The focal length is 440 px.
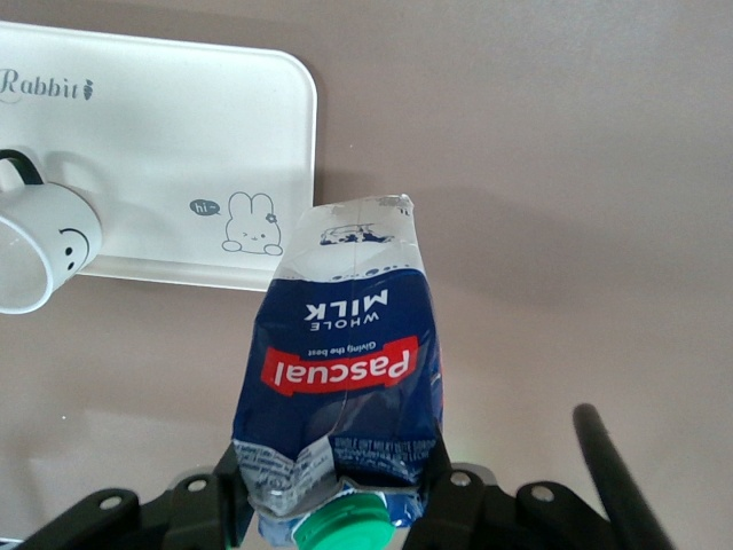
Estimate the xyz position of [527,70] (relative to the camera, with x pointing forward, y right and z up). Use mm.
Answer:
(354, 127, 166)

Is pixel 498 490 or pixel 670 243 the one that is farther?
pixel 670 243

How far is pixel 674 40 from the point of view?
0.34 metres

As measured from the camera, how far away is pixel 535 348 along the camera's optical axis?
487mm

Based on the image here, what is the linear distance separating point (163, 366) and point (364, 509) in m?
0.46

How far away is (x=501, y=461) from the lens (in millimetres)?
577

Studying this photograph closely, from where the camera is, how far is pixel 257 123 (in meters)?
0.38

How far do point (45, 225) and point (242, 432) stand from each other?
331 millimetres

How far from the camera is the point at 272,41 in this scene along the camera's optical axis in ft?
1.15

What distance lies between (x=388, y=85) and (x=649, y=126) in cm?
22.4

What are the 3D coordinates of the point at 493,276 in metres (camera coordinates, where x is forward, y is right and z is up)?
(0.445, 0.124, 0.000)

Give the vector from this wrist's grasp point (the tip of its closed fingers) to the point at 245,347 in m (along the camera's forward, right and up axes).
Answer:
(0.335, -0.128, -0.020)

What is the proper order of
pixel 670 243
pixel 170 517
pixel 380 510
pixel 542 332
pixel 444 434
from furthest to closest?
pixel 444 434 → pixel 542 332 → pixel 670 243 → pixel 380 510 → pixel 170 517

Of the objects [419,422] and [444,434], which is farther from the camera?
[444,434]

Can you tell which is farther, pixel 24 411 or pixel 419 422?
pixel 24 411

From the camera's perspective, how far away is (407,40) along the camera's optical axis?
34.7 cm

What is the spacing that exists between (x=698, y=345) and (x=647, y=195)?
19.8 cm

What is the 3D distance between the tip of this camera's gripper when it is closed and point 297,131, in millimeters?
286

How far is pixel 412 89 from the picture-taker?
36.4 cm

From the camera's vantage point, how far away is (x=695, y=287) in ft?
1.46

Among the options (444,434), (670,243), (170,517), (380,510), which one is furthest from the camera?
(444,434)

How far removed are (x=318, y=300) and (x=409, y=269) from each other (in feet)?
0.12

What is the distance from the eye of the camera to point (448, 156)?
389 mm

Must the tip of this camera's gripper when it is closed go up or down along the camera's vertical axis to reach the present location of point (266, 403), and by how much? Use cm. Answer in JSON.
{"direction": "up", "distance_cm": 2.1}

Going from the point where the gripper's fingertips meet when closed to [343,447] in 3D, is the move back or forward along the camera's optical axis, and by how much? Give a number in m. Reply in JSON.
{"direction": "back", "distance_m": 0.037}

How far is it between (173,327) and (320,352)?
39.8 centimetres

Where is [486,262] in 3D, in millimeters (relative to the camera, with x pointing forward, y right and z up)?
(438, 116, 14)
